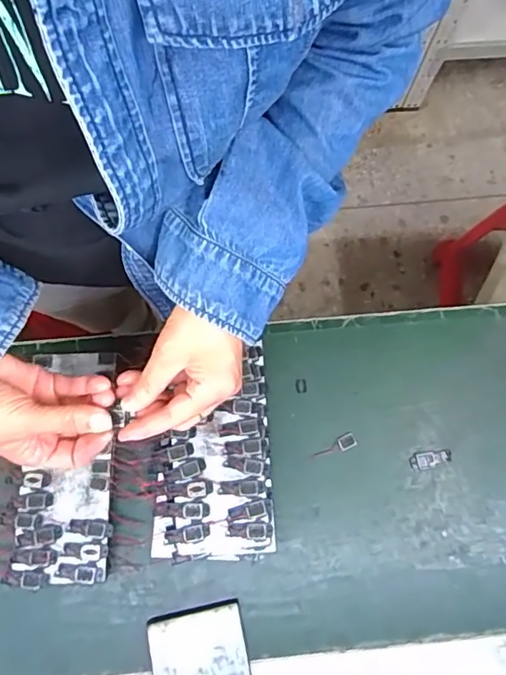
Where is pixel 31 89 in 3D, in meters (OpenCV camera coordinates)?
(-0.103, -0.115, 0.234)

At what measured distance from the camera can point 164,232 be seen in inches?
15.46

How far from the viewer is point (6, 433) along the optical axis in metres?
0.374

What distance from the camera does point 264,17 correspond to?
19.9 centimetres

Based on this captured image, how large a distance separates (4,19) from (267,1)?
0.355 ft

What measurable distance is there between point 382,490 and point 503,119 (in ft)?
4.230

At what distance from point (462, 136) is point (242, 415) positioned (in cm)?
124.0

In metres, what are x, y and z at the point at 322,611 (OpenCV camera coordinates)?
(0.062, 0.242, 0.496)

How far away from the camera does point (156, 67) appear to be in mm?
219

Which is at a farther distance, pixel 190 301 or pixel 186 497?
pixel 186 497

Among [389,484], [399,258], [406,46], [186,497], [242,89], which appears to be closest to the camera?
[242,89]

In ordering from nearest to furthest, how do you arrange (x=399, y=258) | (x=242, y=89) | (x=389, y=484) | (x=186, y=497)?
1. (x=242, y=89)
2. (x=186, y=497)
3. (x=389, y=484)
4. (x=399, y=258)

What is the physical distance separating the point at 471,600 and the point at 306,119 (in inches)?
17.27

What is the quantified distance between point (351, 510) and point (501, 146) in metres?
1.230

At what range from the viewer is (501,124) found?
1392 mm

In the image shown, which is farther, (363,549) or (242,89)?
(363,549)

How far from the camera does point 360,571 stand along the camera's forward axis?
1.653ft

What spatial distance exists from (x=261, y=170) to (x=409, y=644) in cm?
42.3

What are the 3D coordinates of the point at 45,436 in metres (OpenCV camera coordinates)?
(-0.158, 0.074, 0.410)

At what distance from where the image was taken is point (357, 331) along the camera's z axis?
21.88 inches

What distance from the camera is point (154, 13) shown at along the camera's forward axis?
0.191 m

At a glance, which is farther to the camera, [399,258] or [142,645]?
[399,258]

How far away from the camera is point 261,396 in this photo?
50.1 cm
